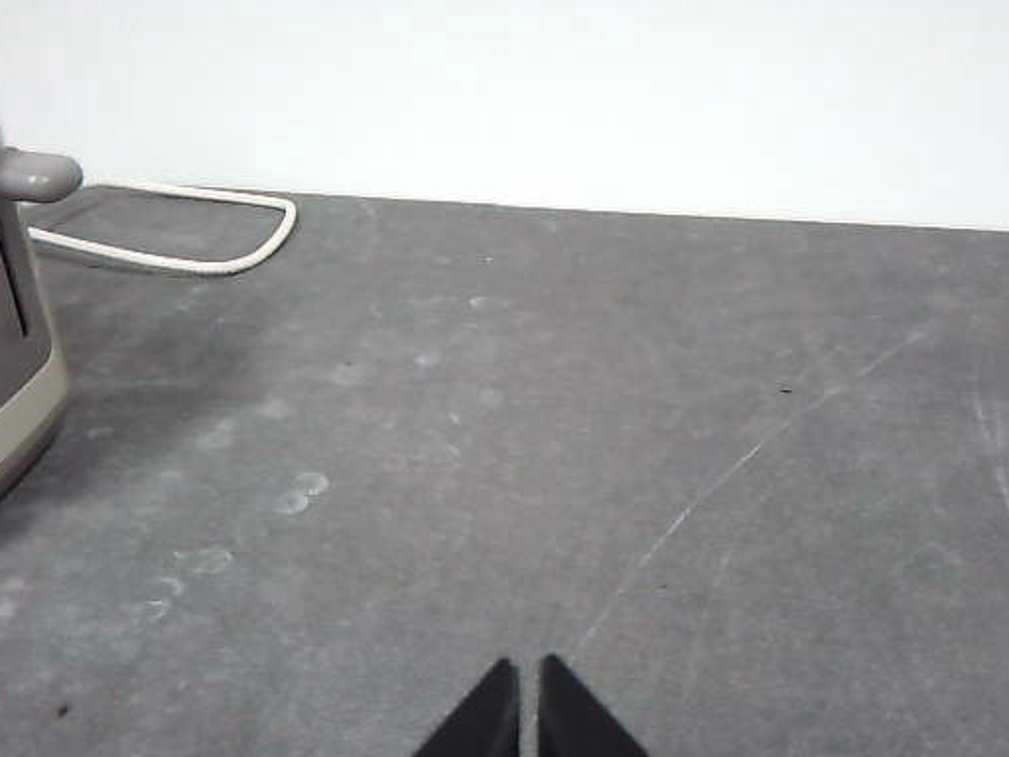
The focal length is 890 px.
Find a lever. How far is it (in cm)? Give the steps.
Pixel: (24, 174)
Edge pixels: (28, 202), (30, 152)
Apparent span = √((30 - 28)² + (202 - 152)²) = 50 px
True span ≈ 1.8 cm
Depth = focal length · true span / apparent span = 890 · 1.8 / 50 = 32.0 cm
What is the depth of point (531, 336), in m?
0.507
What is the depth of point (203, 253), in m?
0.597
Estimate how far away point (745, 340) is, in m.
0.512
